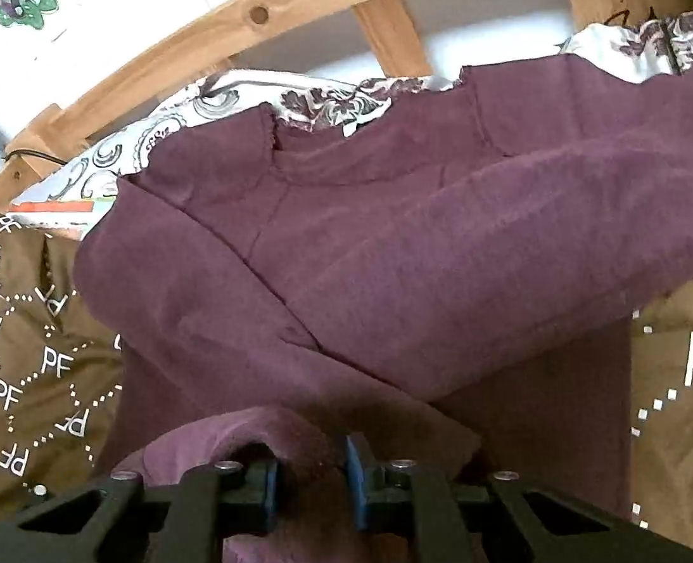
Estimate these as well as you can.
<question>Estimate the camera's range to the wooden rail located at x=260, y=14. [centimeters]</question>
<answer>Looks like 40.2 centimeters.</answer>
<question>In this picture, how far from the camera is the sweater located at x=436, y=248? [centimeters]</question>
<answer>Somewhere near 23.9 centimeters.</answer>
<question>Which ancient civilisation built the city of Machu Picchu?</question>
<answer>The Inca civilisation</answer>
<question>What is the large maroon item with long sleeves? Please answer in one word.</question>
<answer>Sweater</answer>
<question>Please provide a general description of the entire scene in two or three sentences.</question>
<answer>A maroon long-sleeved garment is spread out with its sleeves folded across the front, on top of brown fabric printed with white letters and dotted lines. Behind it are a white fabric with a dark swirling pattern and a wooden frame. The dark jaws of a gripper extend into the view along the bottom edge, near a raised fold of the garment.</answer>
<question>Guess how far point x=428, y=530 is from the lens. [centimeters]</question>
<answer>6.7 centimeters or so.</answer>
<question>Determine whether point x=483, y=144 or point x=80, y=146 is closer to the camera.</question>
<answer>Point x=483, y=144 is nearer the lens.</answer>
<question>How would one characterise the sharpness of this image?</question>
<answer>The image is somewhat soft, with limited fine detail.</answer>
